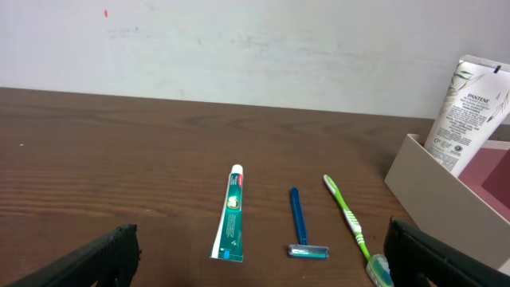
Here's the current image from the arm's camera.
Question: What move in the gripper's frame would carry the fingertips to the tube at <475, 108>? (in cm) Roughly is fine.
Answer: 25 cm to the right; 2 cm down; 22 cm forward

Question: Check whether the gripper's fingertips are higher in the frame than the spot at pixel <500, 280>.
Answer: Yes

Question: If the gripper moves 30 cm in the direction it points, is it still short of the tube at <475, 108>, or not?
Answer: No

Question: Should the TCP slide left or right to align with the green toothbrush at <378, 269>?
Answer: Right

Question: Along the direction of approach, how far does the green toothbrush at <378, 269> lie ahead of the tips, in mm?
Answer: About 109 mm

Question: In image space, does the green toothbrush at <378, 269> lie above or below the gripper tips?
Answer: Below

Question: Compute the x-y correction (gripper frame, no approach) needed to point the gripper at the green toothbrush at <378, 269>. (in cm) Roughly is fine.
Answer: 12 cm to the right; 16 cm down

